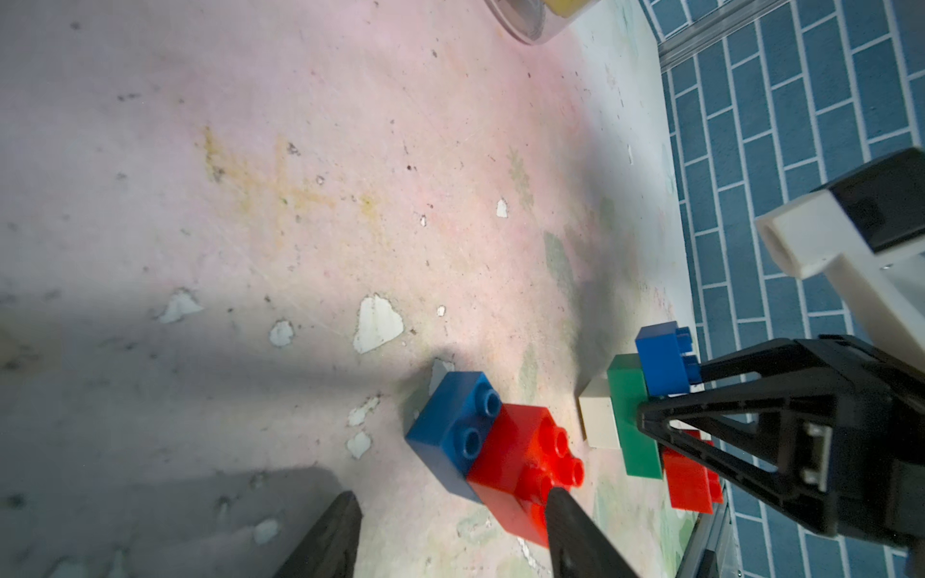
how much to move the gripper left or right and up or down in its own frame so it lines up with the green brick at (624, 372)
right: 4.0 in, down: 1.2 in

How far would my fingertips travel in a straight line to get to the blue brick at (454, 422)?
0.8 in

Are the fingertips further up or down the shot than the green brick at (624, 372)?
down

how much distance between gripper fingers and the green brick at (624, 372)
5.6 in

